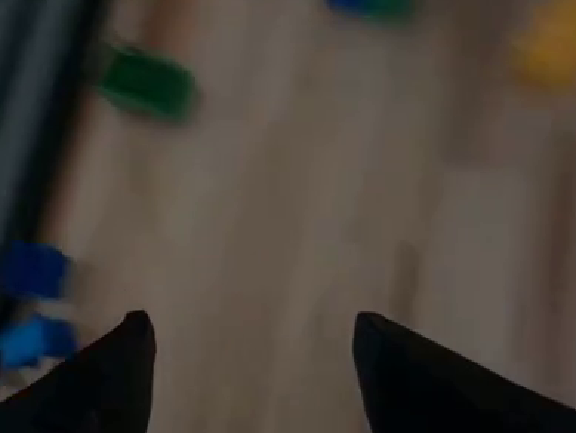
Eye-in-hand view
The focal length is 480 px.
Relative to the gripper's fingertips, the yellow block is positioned 163 mm to the right, 74 mm up and 163 mm forward.
